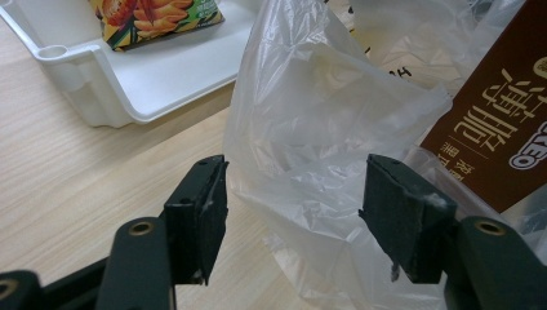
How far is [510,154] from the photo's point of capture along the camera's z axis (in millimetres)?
133

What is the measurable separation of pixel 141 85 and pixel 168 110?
0.257 ft

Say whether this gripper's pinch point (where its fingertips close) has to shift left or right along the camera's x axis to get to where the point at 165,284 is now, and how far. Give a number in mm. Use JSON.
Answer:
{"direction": "left", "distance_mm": 29}

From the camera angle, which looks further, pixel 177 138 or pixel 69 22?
pixel 69 22

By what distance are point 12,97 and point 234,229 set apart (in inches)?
10.02

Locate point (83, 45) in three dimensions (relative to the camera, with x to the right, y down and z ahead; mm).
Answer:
(-228, -130, 332)

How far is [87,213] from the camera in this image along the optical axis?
0.640 ft

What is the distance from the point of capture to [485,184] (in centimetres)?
14.8

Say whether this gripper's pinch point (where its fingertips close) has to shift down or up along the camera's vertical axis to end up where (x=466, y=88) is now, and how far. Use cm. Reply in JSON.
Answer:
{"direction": "up", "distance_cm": 3.9}

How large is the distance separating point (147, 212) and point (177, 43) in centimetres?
23.7

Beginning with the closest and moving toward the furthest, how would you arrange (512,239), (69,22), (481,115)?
(512,239) → (481,115) → (69,22)

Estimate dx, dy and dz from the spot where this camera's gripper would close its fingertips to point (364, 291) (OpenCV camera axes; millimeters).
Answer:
(44, 73, 51)

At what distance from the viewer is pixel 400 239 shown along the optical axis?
0.260ft

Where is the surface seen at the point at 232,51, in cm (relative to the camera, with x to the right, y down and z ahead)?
(-5.1, -13.0, 34.9)

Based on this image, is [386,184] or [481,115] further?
[481,115]

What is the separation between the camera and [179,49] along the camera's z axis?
340 mm

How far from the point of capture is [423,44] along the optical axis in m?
0.276

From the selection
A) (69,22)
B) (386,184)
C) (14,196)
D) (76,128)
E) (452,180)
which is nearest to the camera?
(386,184)

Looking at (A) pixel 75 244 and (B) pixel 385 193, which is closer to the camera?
(B) pixel 385 193

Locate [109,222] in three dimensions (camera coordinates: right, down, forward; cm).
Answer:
(-11.4, 4.7, 19.2)

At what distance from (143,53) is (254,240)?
0.863 feet

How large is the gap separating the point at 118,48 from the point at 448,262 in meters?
0.365

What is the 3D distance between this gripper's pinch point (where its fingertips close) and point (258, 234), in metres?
0.098

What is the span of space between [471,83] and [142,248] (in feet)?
0.490

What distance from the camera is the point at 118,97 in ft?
0.678

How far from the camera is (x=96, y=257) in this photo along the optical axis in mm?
177

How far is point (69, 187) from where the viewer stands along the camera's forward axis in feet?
0.681
